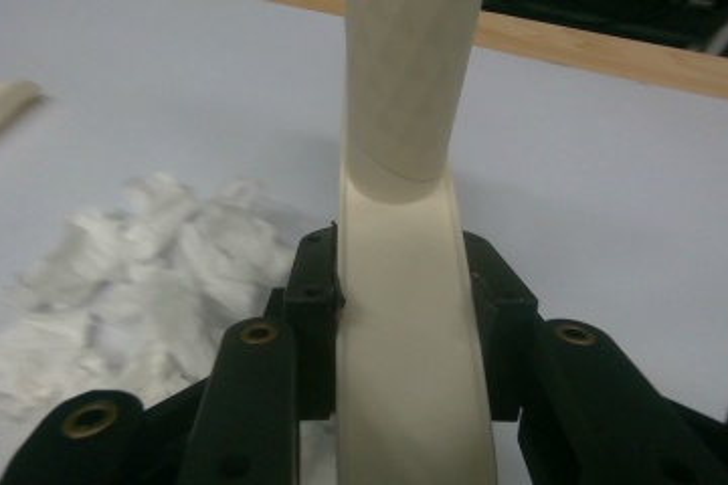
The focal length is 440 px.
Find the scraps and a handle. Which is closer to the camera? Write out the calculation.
Scraps: at (132, 294), depth ≈ 18.2 cm
Handle: at (409, 304), depth ≈ 8.4 cm
Compare the depths: 8.4 < 18.2
Closer: handle
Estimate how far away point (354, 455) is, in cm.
6.8
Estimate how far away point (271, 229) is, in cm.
19.9
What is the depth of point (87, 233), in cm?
20.0
